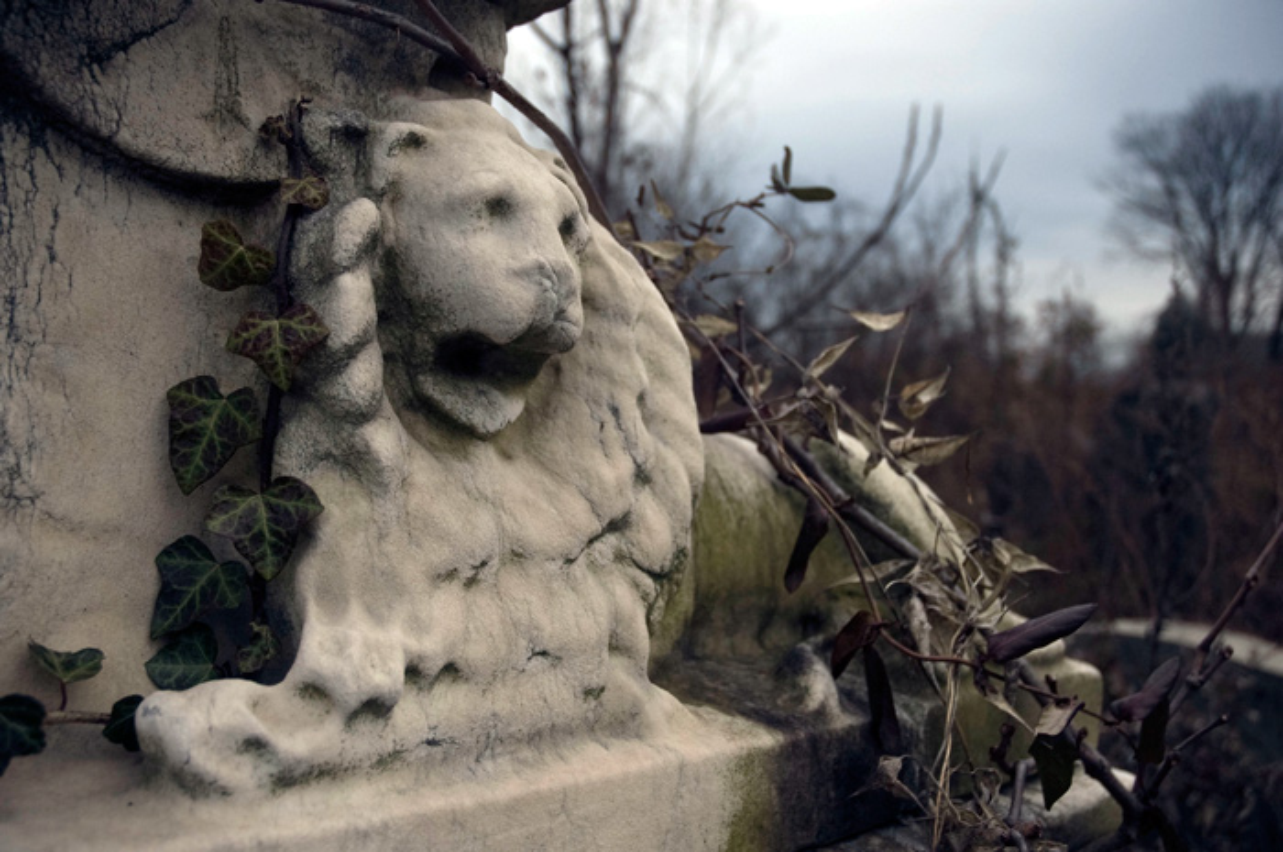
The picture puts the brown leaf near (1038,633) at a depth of 80.0 cm.
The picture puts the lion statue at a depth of 76.2 cm.
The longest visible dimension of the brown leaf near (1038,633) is 6.1 cm.
